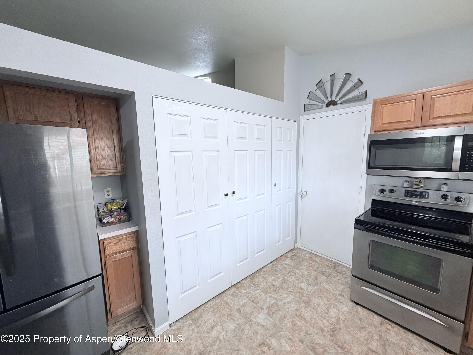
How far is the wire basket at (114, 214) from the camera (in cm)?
201.4
